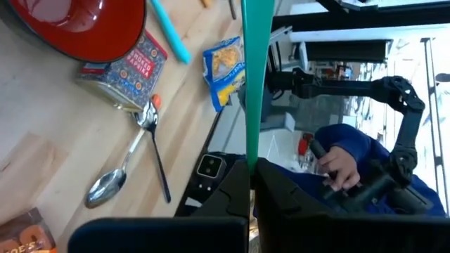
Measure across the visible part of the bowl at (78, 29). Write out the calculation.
Real size ≈ 9.0 cm
Edge pixels: (32, 31), (142, 31)
Size in the image = 142 - 32 = 110 px
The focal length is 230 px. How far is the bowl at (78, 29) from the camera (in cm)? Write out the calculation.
Distance from the camera = focal length · real size / size in the image = 230 · 9.0 / 110 = 18.8 cm
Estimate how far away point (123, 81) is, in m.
0.228
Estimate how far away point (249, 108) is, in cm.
9.5
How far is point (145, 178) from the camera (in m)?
0.334
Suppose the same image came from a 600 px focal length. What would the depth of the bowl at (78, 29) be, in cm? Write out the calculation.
Distance from the camera = focal length · real size / size in the image = 600 · 9.0 / 110 = 49.1 cm
